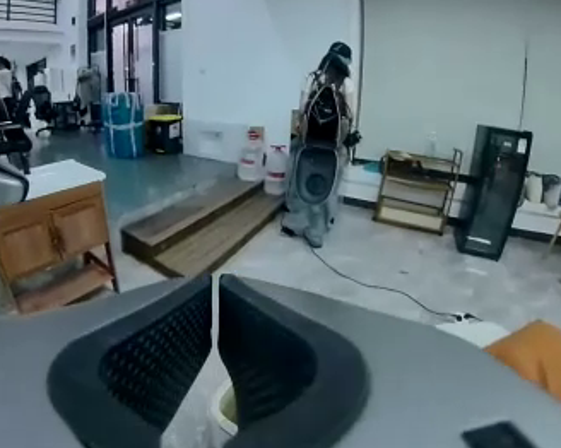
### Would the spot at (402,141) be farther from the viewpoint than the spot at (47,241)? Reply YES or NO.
YES

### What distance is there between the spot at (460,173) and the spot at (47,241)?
It's about 3.21 meters.

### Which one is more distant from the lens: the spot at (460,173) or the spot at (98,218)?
The spot at (460,173) is farther.

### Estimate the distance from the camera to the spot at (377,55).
That's 2.32 meters.

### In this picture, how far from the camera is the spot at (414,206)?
Roughly 2.58 meters from the viewpoint.

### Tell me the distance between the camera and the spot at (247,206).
The spot at (247,206) sits about 2.46 meters away.

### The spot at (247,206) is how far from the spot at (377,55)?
approx 2.04 meters

